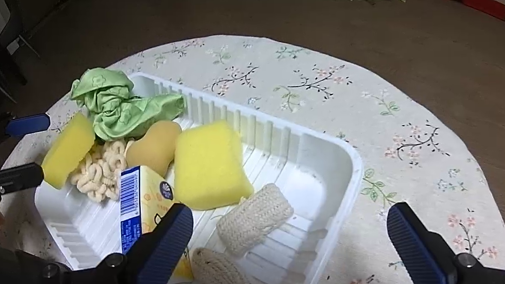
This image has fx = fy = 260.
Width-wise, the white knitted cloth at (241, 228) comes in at 28 mm.
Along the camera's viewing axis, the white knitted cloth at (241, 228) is 159 mm out.
